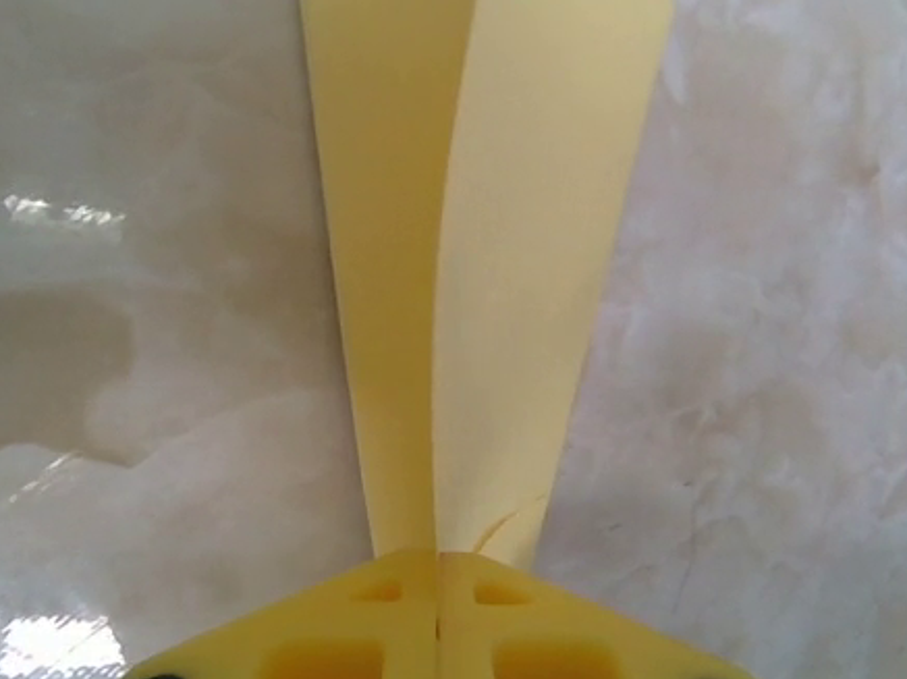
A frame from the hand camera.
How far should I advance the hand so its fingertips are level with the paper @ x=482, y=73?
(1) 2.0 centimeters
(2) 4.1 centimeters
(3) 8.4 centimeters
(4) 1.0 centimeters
3

